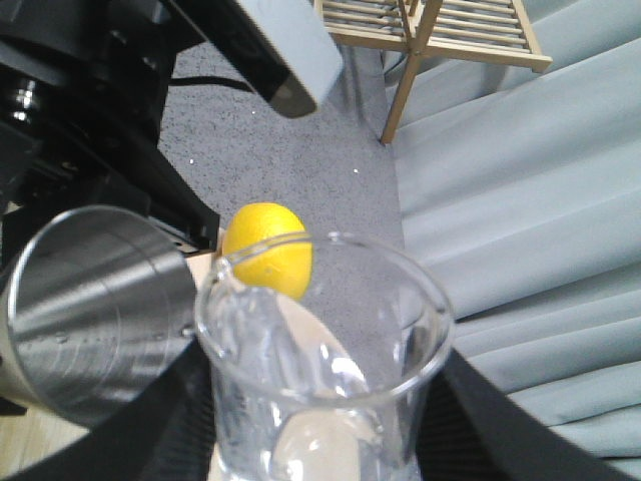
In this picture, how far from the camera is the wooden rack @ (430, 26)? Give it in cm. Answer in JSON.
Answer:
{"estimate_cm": 62}
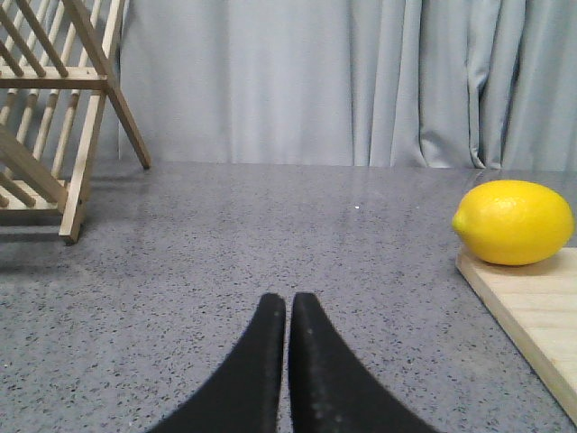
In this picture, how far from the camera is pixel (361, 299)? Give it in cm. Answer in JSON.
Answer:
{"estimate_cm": 33}
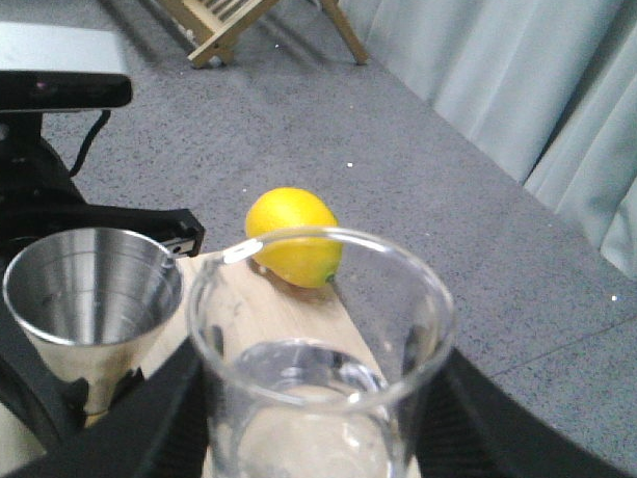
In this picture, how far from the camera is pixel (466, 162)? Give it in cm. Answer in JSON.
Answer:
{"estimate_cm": 65}
